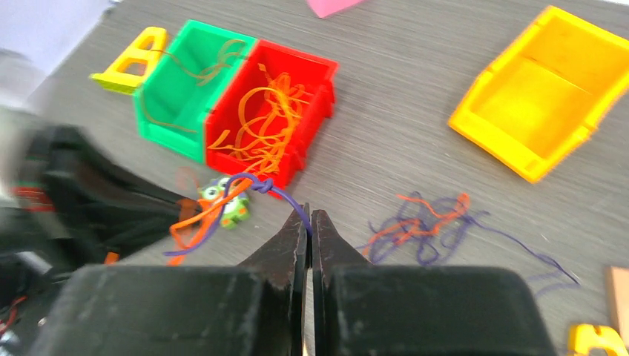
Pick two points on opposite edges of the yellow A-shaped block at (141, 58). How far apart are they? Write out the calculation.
Actual size ≈ 13.8 cm
Opposite edges: (105, 89), (167, 36)
Size in the image = √((167 - 105)² + (89 - 36)²) = 82 px
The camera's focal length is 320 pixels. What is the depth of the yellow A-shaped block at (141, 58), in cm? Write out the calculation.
Depth = focal length × actual size / size in the image = 320 × 13.8 / 82 = 53.9 cm
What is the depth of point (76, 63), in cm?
58.3
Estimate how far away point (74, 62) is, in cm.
58.5
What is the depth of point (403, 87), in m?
0.47
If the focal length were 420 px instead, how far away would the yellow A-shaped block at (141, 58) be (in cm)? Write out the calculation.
Depth = focal length × actual size / size in the image = 420 × 13.8 / 82 = 70.7 cm
